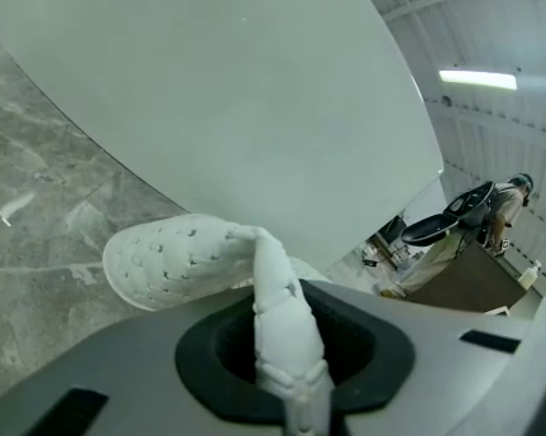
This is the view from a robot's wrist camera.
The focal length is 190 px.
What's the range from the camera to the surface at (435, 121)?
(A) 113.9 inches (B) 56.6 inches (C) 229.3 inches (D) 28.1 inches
(A) 113.9 inches

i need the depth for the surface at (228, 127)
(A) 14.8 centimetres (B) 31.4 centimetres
(B) 31.4 centimetres

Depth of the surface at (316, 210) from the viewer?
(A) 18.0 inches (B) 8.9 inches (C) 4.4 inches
(A) 18.0 inches

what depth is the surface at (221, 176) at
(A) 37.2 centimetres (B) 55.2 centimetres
(A) 37.2 centimetres

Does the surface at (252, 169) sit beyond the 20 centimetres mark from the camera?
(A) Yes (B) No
(A) Yes

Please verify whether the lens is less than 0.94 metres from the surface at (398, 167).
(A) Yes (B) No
(A) Yes

